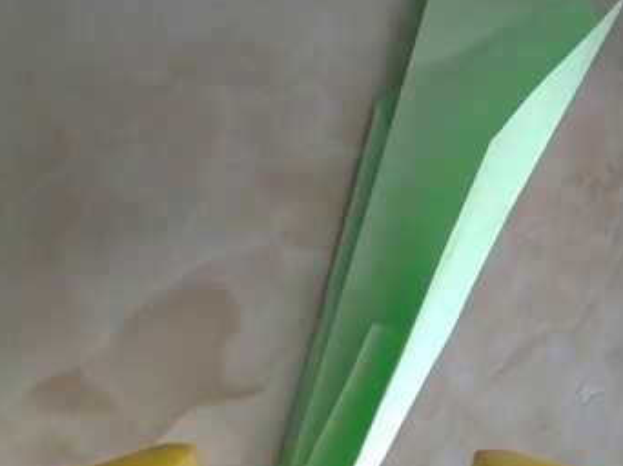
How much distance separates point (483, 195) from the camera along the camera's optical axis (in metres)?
0.182

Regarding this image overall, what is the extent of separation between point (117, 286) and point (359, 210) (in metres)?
0.057

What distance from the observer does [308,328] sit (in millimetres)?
150

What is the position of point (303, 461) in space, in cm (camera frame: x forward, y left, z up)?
(15.1, 0.2, -4.8)

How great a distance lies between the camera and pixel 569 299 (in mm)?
219

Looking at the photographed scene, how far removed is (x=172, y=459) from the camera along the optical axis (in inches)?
3.35

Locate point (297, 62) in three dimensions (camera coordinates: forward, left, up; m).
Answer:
(0.141, 0.003, 0.033)

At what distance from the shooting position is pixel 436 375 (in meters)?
0.180

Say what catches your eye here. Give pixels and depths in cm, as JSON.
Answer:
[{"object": "paper plane", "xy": [441, 288], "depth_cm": 17.4}]

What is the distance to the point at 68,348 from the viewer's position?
0.117 meters

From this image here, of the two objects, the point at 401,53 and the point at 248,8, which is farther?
the point at 401,53

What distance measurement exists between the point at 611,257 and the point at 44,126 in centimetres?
18.8

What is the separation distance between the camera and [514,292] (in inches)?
7.82

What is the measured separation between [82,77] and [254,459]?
80 mm

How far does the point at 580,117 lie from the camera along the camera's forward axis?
0.212m

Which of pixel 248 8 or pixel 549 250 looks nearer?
pixel 248 8

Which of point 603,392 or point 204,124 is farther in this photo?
point 603,392
